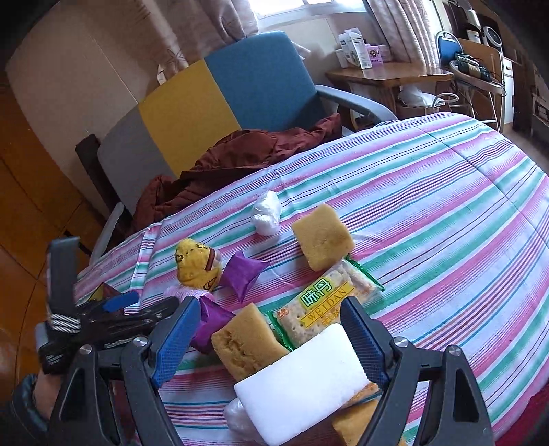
Tell me which of the white foam block located at column 305, row 384 and the Weidan cracker packet located at column 322, row 305 sits nearer to the lens.
=> The white foam block, I think.
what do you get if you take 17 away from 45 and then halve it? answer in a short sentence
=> you get 14.
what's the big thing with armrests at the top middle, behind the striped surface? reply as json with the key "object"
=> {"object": "chair"}
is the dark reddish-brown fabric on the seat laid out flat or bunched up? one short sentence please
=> it's bunched up in a loose heap.
What's the depth of the yellow sponge located at column 247, row 343 in this frame? Give it in centimeters.
=> Its depth is about 17.8 cm.
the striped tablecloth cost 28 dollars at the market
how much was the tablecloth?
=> 28 dollars
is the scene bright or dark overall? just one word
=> bright
